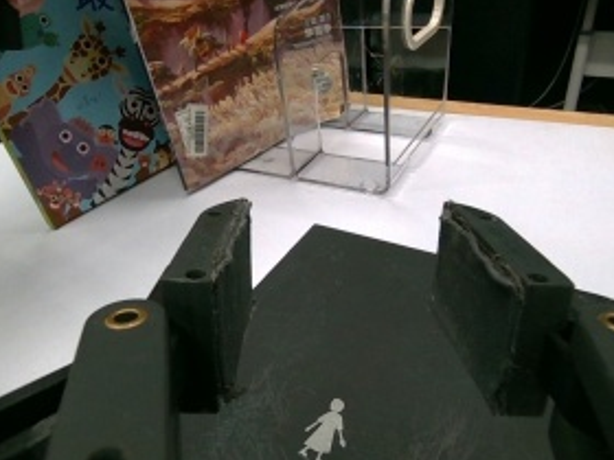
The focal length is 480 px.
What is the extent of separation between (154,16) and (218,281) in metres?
0.30

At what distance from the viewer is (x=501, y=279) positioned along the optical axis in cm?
7.9

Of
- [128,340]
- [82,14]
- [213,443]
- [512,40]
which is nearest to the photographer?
[128,340]

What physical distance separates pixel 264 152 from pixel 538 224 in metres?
0.23

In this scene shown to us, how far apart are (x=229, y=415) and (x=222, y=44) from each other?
0.954 feet

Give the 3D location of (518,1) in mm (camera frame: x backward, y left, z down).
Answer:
(-1442, -649, -702)

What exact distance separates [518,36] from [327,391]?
5.300ft

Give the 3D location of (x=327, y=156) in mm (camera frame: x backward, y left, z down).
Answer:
(-399, -18, -62)

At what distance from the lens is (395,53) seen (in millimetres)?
324

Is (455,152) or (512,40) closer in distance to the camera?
(455,152)

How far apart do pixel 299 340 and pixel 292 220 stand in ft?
0.49

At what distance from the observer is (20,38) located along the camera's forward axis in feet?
0.86

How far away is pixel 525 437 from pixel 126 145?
1.142 feet

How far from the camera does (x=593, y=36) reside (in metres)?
1.59

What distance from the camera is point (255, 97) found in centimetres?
40.2

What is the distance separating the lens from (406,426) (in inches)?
6.19

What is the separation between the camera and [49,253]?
13.12 inches

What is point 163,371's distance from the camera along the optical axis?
0.06m

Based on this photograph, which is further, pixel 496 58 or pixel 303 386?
pixel 496 58

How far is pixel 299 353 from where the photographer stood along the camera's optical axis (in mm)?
187

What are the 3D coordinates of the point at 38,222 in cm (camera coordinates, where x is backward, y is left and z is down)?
(-37.2, 21.0, -0.6)

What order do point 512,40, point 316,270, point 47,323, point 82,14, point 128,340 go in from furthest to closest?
point 512,40
point 82,14
point 47,323
point 316,270
point 128,340

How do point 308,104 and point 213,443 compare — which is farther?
point 308,104
